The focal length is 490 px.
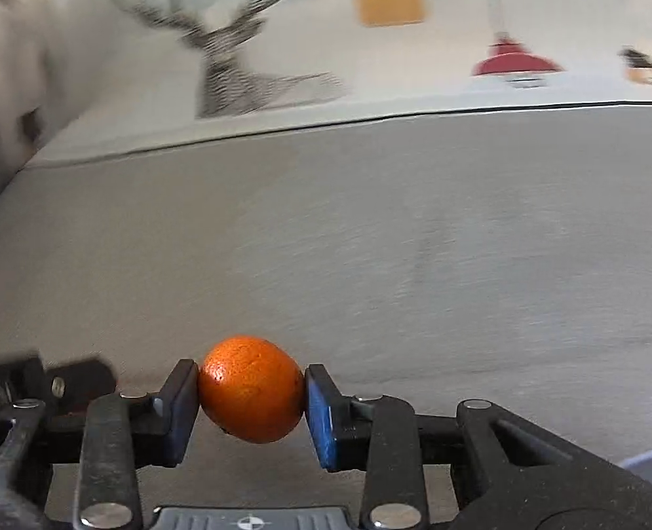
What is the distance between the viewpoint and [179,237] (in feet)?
0.926

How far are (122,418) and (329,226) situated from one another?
0.664ft

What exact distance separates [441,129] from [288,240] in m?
0.142

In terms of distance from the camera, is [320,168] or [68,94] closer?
[320,168]

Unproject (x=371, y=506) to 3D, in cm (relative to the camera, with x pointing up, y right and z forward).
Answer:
(-3.3, 0.7, 6.3)

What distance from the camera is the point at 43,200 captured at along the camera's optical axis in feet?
1.071

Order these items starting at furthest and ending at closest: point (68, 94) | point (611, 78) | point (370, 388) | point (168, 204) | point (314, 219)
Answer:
point (68, 94)
point (611, 78)
point (168, 204)
point (314, 219)
point (370, 388)

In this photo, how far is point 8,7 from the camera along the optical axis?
0.345 metres

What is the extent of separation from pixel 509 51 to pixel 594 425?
0.329m

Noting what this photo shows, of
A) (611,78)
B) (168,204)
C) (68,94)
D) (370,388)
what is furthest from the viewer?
(68,94)

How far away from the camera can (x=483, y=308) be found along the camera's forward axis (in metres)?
0.224

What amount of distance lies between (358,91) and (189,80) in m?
0.152

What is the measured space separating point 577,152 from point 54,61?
46.1 centimetres

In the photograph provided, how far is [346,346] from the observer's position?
0.220 metres

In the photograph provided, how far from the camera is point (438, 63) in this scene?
1.263 feet

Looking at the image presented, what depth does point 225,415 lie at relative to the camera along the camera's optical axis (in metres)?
0.124

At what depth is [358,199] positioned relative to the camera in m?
0.288

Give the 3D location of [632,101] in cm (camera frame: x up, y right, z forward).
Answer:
(12.8, 25.5, 32.8)

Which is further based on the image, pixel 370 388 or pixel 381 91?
pixel 381 91

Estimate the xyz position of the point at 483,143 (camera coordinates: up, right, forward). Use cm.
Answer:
(8.0, 10.7, 31.1)

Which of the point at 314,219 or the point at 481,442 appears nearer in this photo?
the point at 481,442

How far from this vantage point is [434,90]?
14.34 inches

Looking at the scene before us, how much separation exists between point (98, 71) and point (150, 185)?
0.187m
